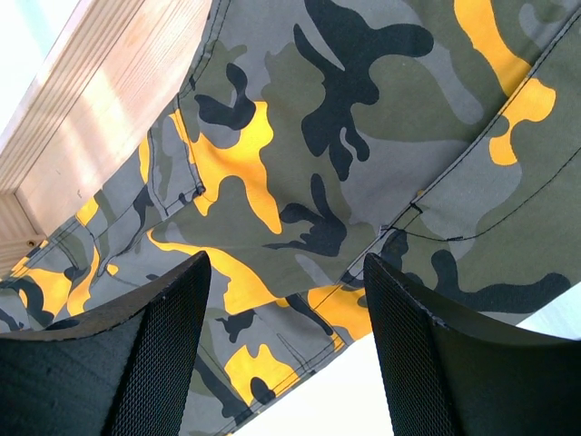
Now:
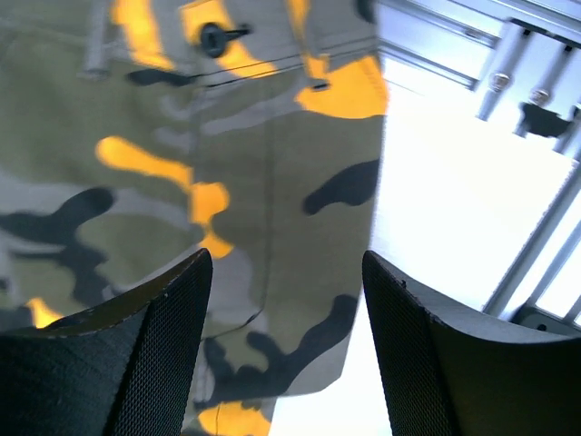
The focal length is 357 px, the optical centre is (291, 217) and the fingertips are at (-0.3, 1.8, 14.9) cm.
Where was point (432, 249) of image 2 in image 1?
out of view
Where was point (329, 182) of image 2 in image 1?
out of view
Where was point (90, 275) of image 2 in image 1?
[341, 107]
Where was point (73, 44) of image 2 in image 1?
out of view
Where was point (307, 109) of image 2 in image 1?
out of view
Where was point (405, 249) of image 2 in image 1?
out of view
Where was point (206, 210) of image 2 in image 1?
[518, 111]
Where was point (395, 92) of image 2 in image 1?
out of view
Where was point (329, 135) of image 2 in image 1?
out of view
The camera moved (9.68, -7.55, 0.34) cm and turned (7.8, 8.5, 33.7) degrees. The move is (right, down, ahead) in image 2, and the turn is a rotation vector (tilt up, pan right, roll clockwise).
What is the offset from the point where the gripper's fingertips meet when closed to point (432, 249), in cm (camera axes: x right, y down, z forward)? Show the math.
Same point in image 1: out of view, so can't triangulate
Depth by eye ≈ 26.9 cm
Right of the camera = (x - centre x) · depth / focal length = (432 - 291) · 26.9 / 357 = 10.6 cm
Down from the camera = (y - centre y) · depth / focal length = (249 - 217) · 26.9 / 357 = 2.4 cm
From the fingertips = (right, down, depth) - fingertips = (10.6, 2.4, 26.9) - (-0.3, 1.8, 14.9) = (10.9, 0.6, 12.0) cm
Between the fingers? no
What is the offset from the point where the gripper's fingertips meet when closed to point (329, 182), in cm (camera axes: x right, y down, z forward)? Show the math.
Same point in image 1: out of view, so can't triangulate
Depth by eye ≈ 21.6 cm
Right of the camera = (x - centre x) · depth / focal length = (329 - 291) · 21.6 / 357 = 2.3 cm
Down from the camera = (y - centre y) · depth / focal length = (182 - 217) · 21.6 / 357 = -2.1 cm
From the fingertips = (right, down, depth) - fingertips = (2.3, -2.1, 21.6) - (-0.3, 1.8, 14.9) = (2.6, -3.9, 6.7) cm
Between the fingers? no
